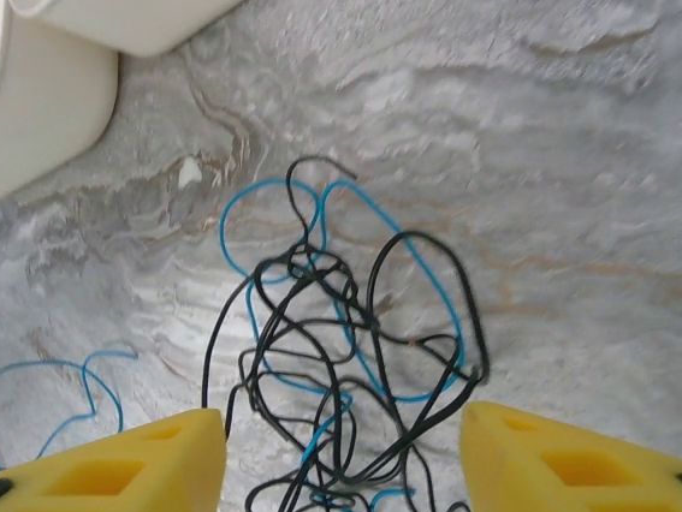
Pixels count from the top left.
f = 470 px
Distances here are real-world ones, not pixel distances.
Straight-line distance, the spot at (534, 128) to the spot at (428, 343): 8 cm.
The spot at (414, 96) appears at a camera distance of 19 cm.
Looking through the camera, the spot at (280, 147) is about 23 cm away.
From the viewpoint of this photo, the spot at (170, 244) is 28 cm away.
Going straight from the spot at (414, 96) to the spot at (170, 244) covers 17 cm.
